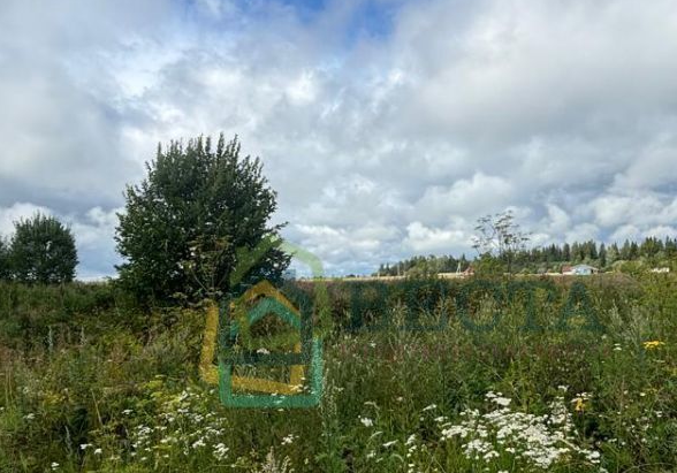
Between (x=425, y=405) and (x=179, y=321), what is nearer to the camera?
(x=425, y=405)

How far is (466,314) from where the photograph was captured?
8522mm

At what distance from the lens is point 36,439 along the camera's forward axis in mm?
4772

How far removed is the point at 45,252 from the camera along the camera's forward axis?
2483 cm

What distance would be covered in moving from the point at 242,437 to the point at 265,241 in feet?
31.7

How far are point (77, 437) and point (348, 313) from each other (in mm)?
8070

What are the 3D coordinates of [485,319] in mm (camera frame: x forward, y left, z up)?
(7293, -2382, -1368)

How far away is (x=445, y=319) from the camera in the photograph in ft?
26.8

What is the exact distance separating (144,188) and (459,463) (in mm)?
12779

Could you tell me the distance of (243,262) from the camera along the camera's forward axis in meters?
12.0

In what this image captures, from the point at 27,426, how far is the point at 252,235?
930 cm

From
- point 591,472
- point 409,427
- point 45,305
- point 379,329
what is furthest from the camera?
point 45,305

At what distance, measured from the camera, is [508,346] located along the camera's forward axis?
5202 mm

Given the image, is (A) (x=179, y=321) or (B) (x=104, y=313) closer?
(A) (x=179, y=321)

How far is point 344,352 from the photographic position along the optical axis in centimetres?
597

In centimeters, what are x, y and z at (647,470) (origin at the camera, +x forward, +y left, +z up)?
(272, -198, -150)

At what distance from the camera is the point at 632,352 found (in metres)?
3.93

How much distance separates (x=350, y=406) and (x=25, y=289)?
15288mm

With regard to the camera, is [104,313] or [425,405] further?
[104,313]

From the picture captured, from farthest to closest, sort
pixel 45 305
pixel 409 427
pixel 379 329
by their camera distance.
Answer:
1. pixel 45 305
2. pixel 379 329
3. pixel 409 427

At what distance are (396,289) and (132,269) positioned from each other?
23.8 ft

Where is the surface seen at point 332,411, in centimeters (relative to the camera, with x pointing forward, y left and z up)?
(343, 2, -131)

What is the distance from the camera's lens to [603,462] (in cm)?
277
